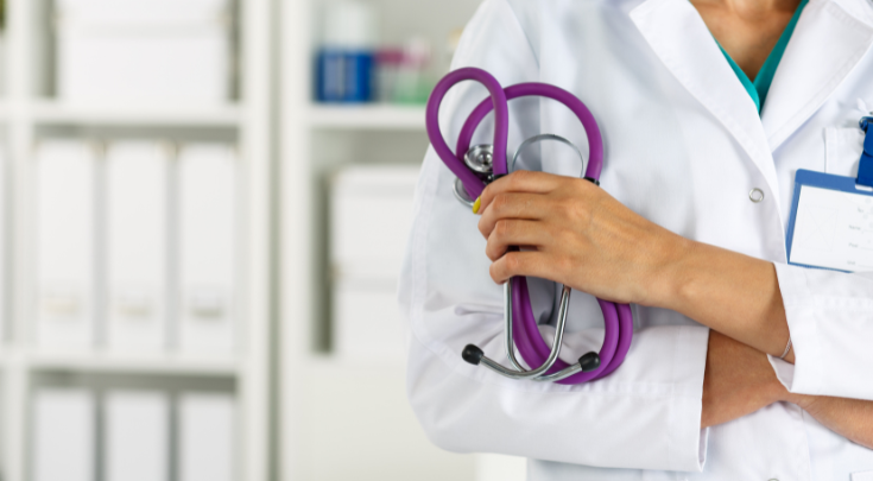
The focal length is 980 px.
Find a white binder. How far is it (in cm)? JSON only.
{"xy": [137, 246], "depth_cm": 149.6}
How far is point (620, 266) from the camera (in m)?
0.689
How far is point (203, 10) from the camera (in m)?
1.494
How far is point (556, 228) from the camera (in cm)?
69.1
